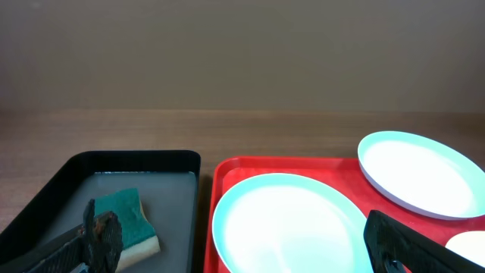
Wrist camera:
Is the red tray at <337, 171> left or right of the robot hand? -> right
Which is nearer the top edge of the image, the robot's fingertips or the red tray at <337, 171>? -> The red tray at <337, 171>.
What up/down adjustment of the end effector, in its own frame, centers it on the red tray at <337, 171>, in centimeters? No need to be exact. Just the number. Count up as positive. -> -16
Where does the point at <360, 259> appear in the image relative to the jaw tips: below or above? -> Below.
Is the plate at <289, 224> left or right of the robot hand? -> right
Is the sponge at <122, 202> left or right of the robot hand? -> left
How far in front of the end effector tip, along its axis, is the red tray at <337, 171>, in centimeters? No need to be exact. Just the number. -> 27
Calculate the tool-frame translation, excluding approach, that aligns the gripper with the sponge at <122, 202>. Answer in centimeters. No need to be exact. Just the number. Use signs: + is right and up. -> -14, -12
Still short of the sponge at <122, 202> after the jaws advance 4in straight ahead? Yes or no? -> Yes.
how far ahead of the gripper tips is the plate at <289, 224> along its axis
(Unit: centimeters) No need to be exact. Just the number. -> 16
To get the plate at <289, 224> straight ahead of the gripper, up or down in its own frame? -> down
